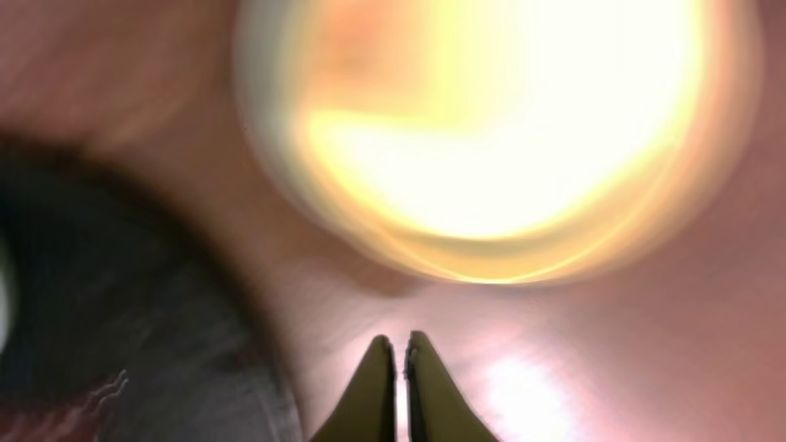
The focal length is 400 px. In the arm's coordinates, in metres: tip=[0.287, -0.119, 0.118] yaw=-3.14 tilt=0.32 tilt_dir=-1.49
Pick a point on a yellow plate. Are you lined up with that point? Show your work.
Yellow plate: pixel (504, 123)
Going straight down, the gripper lands at: (397, 256)
Error right in the image ≈ 0.057 m
Error up in the image ≈ 0.074 m
Image right, in the arm's axes = (cos(yaw), sin(yaw)) = (cos(-3.14), sin(-3.14)) = (-1.000, -0.002)
Image up, in the arm's axes = (-sin(yaw), cos(yaw)) = (0.002, -1.000)
Move = error right × image right + error up × image up = 0.057 × (-1.000, -0.002) + 0.074 × (0.002, -1.000) = (-0.057, -0.074) m
Target = tip + move = (0.287, -0.119) + (-0.057, -0.074) = (0.230, -0.193) m
Length of the move = √((-0.057)² + (-0.074)²) = 0.093 m
Lined up (within 0.02 m)? 0.093 ≥ 0.02, so no
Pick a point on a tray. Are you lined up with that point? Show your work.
Tray: pixel (100, 308)
Going straight down, the gripper lands at: (397, 256)
Error right in the image ≈ -0.175 m
Error up in the image ≈ -0.034 m
Image right, in the arm's axes = (cos(yaw), sin(yaw)) = (cos(-3.14), sin(-3.14)) = (-1.000, -0.002)
Image up, in the arm's axes = (-sin(yaw), cos(yaw)) = (0.002, -1.000)
Move = error right × image right + error up × image up = -0.175 × (-1.000, -0.002) + (-0.034) × (0.002, -1.000) = (0.175, 0.034) m
Target = tip + move = (0.287, -0.119) + (0.175, 0.034) = (0.462, -0.085) m
Length of the move = √(0.175² + 0.034²) = 0.178 m
Lined up (within 0.02 m)? 0.178 ≥ 0.02, so no
